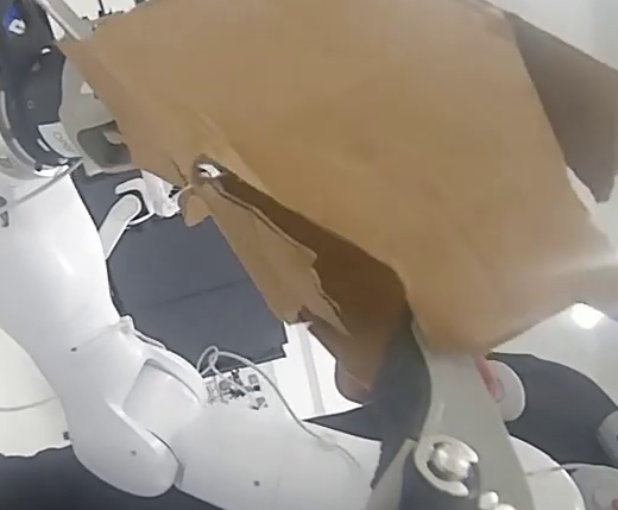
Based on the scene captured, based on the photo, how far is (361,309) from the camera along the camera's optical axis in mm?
132

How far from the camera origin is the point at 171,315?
449.6 centimetres

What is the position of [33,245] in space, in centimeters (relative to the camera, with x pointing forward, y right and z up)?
(33.2, -17.0, 0.7)

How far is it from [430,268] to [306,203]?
28 mm

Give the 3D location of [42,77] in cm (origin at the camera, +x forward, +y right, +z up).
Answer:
(25.4, -12.5, 8.7)

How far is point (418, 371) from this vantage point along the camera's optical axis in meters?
0.113

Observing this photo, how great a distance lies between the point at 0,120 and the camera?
0.258 m

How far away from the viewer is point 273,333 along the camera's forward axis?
5.001 meters

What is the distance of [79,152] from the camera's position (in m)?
0.256

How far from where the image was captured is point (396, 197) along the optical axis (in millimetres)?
132

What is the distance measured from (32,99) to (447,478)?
250 mm

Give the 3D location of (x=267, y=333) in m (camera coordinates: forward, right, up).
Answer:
(4.956, -0.336, -0.665)

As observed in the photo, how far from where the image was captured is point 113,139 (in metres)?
0.250

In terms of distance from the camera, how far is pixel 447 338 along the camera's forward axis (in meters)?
0.120
